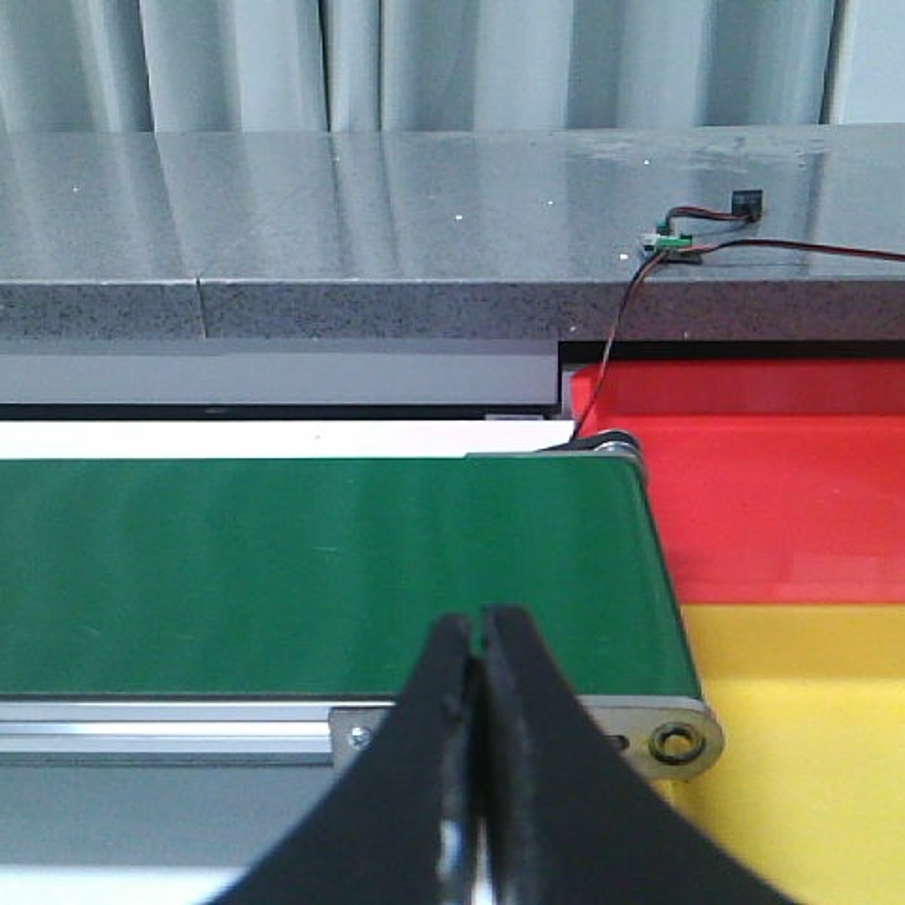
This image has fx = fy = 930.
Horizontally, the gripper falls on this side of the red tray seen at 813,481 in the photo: left
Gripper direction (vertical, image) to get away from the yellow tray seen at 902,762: up.
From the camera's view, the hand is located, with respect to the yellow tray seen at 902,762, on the left.
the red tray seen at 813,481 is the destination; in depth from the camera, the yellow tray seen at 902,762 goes farther
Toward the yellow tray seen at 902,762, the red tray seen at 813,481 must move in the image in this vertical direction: down.
